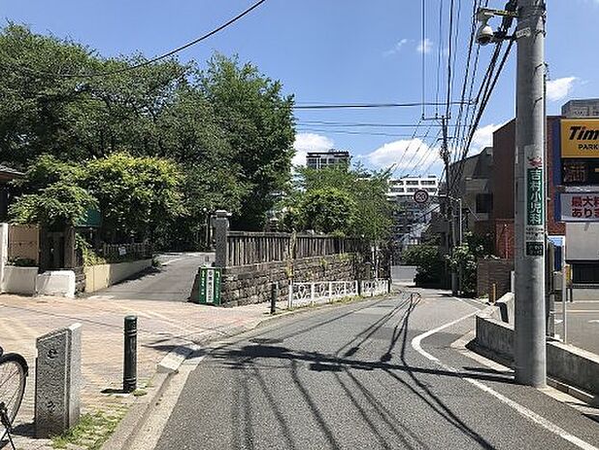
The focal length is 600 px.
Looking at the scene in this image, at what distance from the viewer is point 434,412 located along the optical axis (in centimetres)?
690

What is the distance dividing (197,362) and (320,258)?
24.0 m

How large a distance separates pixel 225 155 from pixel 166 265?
11.6m

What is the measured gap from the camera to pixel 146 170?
85.0 ft

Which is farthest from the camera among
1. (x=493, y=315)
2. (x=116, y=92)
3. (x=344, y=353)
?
(x=116, y=92)

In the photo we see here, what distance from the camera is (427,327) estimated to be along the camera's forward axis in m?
17.9

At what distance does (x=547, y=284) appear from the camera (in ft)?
31.6

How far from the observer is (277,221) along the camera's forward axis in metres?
59.4

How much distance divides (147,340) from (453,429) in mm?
7526

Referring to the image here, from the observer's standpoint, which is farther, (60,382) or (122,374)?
(122,374)

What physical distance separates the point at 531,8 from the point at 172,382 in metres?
7.72

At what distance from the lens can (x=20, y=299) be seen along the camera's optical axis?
1871cm

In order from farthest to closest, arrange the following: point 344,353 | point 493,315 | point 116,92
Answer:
1. point 116,92
2. point 493,315
3. point 344,353

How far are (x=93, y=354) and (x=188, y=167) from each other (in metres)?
27.9

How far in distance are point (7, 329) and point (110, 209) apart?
41.4 ft

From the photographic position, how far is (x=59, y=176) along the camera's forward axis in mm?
23320

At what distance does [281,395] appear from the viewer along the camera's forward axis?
765 cm

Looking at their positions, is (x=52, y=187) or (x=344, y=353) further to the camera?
(x=52, y=187)

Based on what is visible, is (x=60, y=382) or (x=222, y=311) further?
(x=222, y=311)

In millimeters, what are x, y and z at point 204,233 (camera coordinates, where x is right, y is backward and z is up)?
(-9039, -56805, -831)

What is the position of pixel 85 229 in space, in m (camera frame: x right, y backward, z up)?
(-8.61, -24.10, -0.20)

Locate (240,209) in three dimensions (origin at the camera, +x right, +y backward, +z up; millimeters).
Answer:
(-5060, -51090, 1326)

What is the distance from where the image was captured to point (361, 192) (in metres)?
51.3
